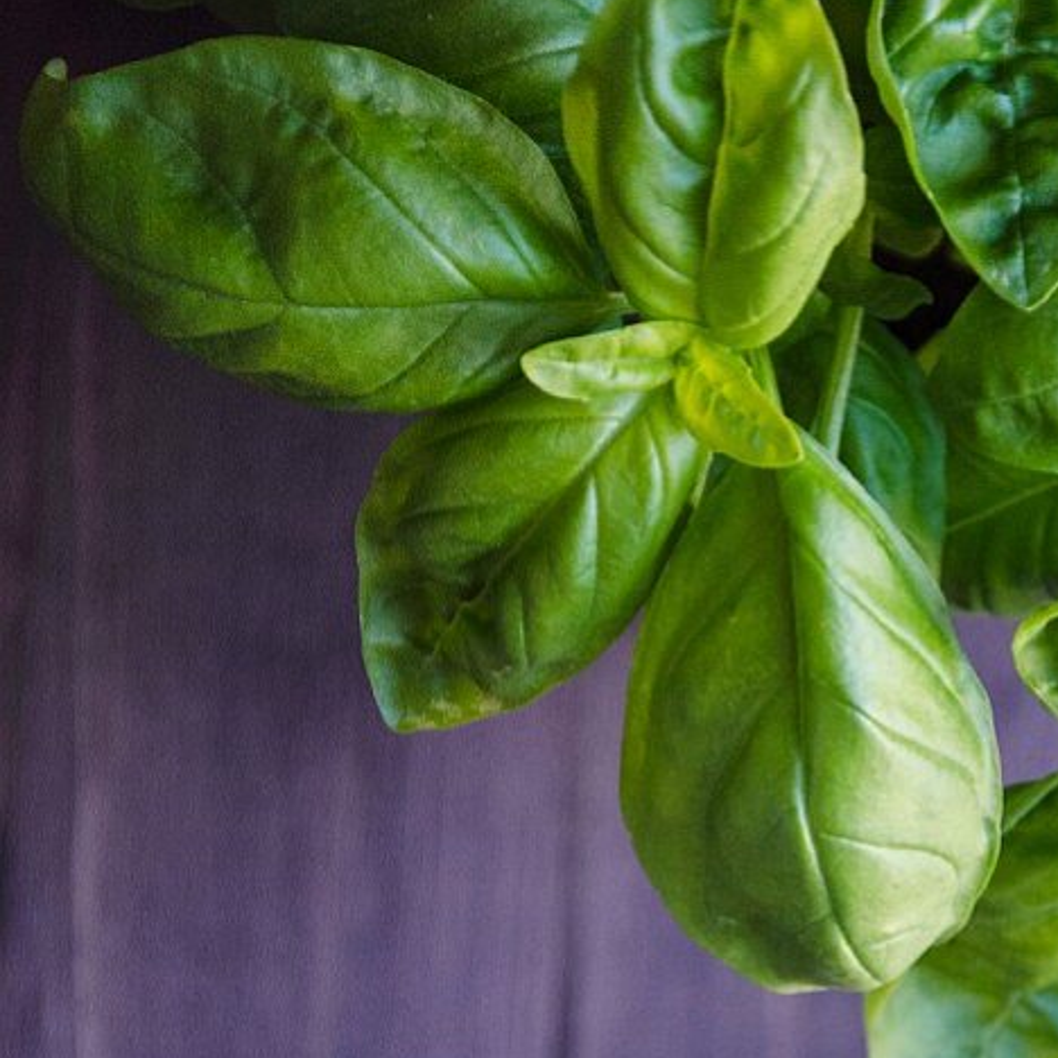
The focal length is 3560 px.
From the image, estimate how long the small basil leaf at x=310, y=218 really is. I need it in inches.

2.1 inches

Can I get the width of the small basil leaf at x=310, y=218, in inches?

1.2 inches

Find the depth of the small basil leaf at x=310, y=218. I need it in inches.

12.3 inches

